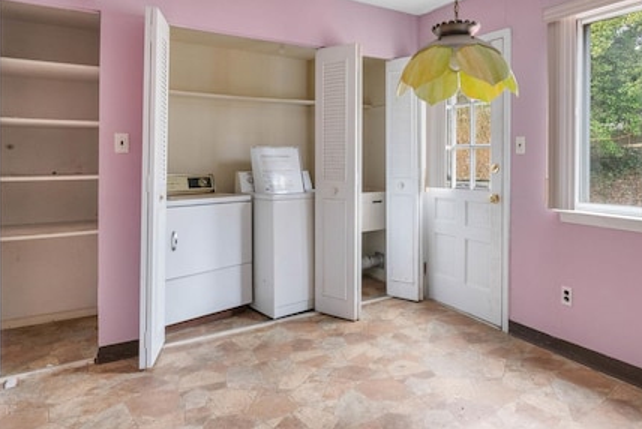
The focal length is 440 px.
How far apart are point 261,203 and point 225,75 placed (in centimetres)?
127

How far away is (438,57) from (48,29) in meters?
3.07

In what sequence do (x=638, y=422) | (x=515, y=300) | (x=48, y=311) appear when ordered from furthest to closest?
(x=48, y=311)
(x=515, y=300)
(x=638, y=422)

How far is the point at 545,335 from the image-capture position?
286 centimetres

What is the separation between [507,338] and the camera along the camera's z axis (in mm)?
3057

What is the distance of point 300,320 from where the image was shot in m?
3.53

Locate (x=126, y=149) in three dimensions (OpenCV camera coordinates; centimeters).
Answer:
(-120, -42, 289)

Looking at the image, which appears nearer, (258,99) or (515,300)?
(515,300)

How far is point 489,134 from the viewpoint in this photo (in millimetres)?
3175

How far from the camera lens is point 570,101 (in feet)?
8.31

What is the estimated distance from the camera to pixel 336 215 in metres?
3.48

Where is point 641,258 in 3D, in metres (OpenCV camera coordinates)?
(1.78, 0.25, 2.26)

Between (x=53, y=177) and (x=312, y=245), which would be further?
(x=312, y=245)

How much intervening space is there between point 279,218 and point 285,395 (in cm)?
139

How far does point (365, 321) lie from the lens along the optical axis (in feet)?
11.3

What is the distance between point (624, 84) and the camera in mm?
2350

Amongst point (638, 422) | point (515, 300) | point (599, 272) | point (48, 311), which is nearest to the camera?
point (638, 422)

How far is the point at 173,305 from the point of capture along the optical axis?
3369 mm

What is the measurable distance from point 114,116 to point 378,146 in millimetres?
2486

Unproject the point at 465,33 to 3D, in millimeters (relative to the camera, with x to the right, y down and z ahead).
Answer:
(555, -692, 1568)

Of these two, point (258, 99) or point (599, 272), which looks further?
point (258, 99)

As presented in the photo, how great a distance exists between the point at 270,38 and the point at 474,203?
2.02m

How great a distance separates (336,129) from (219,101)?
1.20 m
